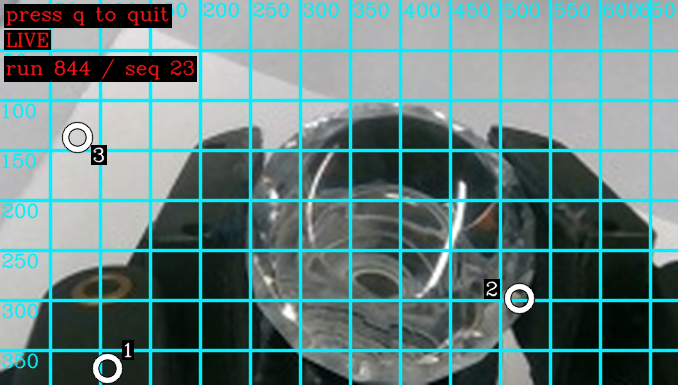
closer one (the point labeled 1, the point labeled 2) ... The point labeled 1.
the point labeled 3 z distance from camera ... 15.1 cm.
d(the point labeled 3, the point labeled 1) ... 9.8 cm.
